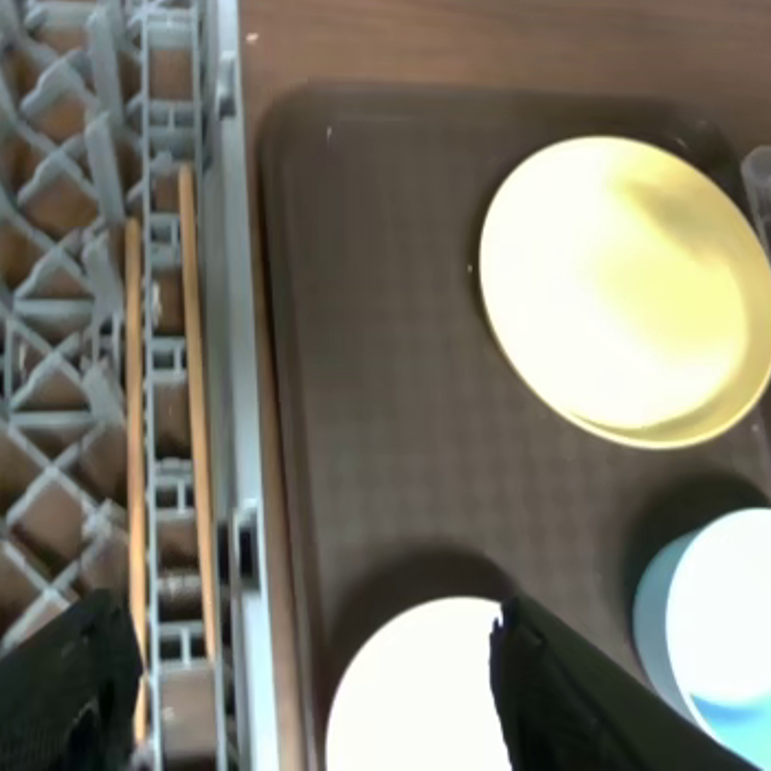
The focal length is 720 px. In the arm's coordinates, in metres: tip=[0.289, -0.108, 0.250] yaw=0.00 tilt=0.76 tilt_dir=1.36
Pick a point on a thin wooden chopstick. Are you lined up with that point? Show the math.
Thin wooden chopstick: at (187, 181)
Where the gripper would land if lowered straight down: (205, 595)
Error right in the image ≈ -0.019 m
Error up in the image ≈ 0.207 m
Image right, in the arm's axes = (cos(yaw), sin(yaw)) = (cos(0.00), sin(0.00)) = (1.000, 0.000)
Image up, in the arm's axes = (-sin(yaw), cos(yaw)) = (0.000, 1.000)
Move = error right * image right + error up * image up = -0.019 * (1.000, 0.000) + 0.207 * (0.000, 1.000) = (-0.019, 0.207) m
New position = tip + move = (0.289, -0.108) + (-0.019, 0.207) = (0.270, 0.099) m
Distance to move = sqrt((-0.019)^2 + 0.207^2) = 0.208 m
Lined up (within 0.02 m)? 0.208 >= 0.02, so no
